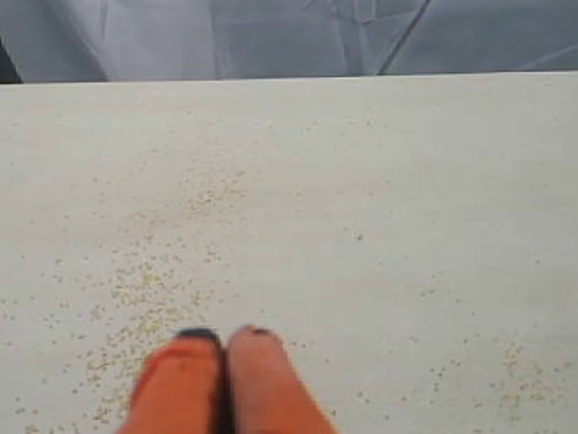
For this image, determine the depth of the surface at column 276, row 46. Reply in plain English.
I'd say 90.4 cm.

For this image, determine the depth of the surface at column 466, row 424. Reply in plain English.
I'd say 39.0 cm.

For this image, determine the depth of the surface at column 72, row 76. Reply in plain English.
I'd say 93.2 cm.

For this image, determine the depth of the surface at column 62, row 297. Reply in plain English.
I'd say 46.3 cm.

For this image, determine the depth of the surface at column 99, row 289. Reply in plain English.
I'd say 47.1 cm.

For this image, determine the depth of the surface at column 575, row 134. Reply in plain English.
I'd say 62.3 cm.

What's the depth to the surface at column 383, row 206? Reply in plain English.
The camera is 54.2 cm from the surface at column 383, row 206.

